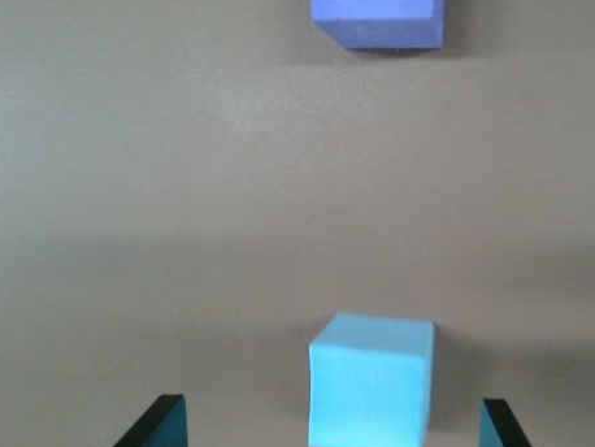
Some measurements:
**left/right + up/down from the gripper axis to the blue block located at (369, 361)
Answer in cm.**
The alignment correction needed for the blue block located at (369, 361) in the gripper's own frame is 1.1 cm right and 2.0 cm down.

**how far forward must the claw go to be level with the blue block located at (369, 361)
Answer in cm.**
Close to 9.2 cm.

